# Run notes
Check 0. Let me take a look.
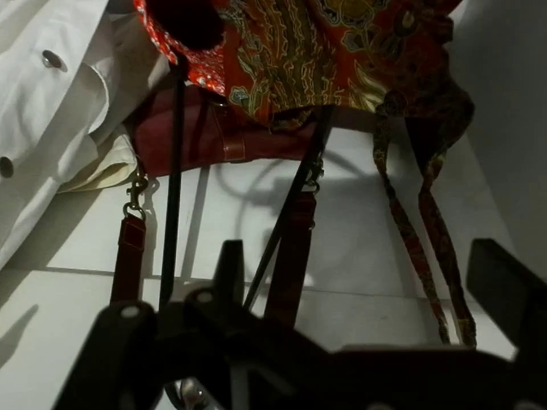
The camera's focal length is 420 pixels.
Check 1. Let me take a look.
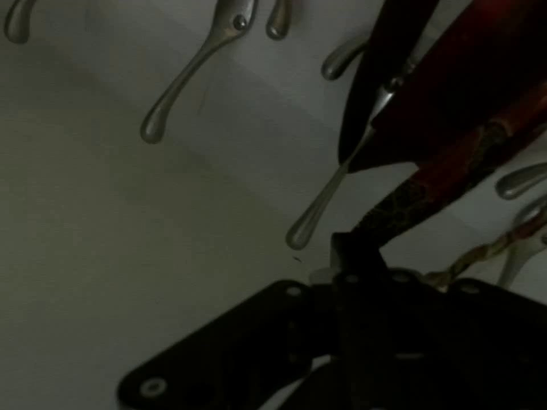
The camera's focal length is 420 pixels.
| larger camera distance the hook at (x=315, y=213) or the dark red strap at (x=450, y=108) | The hook. |
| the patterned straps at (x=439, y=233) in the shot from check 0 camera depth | 0.460m. |
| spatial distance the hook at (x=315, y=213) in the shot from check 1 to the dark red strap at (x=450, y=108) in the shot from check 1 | 0.073m. |
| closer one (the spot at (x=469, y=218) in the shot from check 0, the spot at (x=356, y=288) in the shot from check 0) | The spot at (x=356, y=288) in the shot from check 0. |
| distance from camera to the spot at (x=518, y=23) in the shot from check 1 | 0.142m. |
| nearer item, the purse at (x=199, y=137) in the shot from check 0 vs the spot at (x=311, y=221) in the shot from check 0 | The spot at (x=311, y=221) in the shot from check 0. |
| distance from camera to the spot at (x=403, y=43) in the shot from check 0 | 0.433m. |
